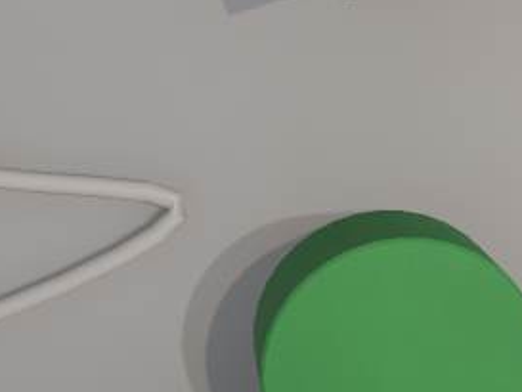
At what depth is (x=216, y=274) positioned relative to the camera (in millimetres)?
218

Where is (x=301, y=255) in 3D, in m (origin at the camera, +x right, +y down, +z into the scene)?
(0.008, 0.012, 0.210)

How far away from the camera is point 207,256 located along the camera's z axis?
8.56 inches

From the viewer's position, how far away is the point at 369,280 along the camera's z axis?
0.649 feet

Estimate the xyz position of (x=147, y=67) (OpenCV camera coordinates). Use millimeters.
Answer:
(-22, -25, 208)

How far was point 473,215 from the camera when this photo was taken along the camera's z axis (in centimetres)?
22.0

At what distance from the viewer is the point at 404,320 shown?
0.200 meters

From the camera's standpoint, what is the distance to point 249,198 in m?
0.215

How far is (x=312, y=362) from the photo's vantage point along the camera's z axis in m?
0.201

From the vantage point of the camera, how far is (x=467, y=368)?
20.3 cm

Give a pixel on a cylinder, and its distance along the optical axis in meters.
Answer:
(394,354), 0.201 meters
